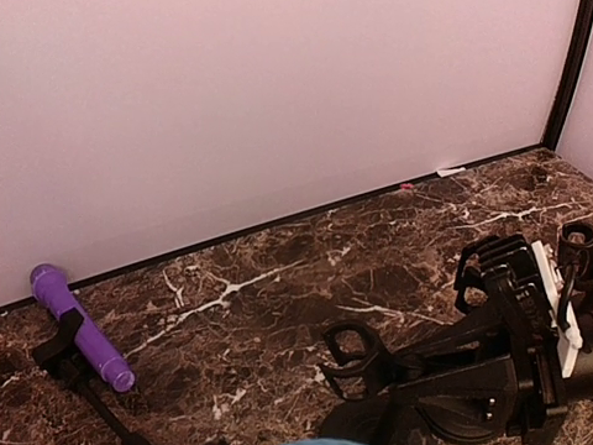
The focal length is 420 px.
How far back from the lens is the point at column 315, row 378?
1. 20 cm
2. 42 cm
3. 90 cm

2. 42 cm

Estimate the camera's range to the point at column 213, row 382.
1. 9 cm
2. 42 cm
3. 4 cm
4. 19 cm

2. 42 cm

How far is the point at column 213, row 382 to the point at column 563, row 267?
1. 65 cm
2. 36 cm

2. 36 cm

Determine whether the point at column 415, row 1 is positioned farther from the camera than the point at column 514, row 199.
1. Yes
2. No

2. No

